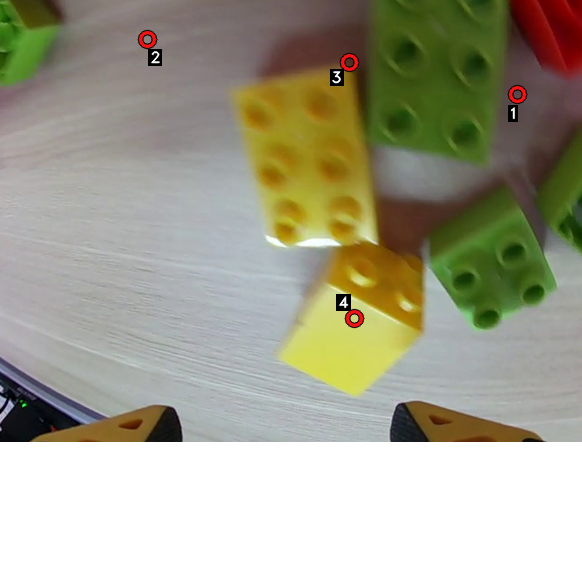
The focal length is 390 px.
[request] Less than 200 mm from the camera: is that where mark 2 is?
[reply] Yes
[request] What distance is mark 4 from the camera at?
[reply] I'd say 102 mm.
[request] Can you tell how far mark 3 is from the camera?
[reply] The camera is 101 mm from mark 3.
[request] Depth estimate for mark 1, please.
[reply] Looks like 89 mm.
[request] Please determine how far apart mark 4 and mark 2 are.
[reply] Roughly 112 mm in a straight line.
